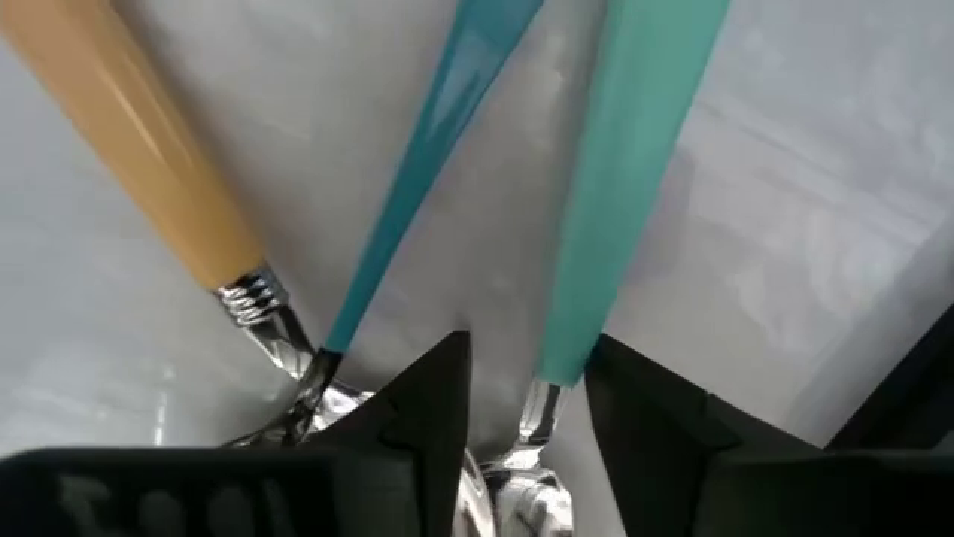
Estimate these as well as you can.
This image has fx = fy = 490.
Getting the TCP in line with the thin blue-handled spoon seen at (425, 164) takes 2.0 cm left and 4.3 cm up.
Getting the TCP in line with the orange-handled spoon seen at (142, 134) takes 6.4 cm left and 4.9 cm up.
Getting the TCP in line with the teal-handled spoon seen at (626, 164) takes 1.4 cm right and 4.4 cm up.
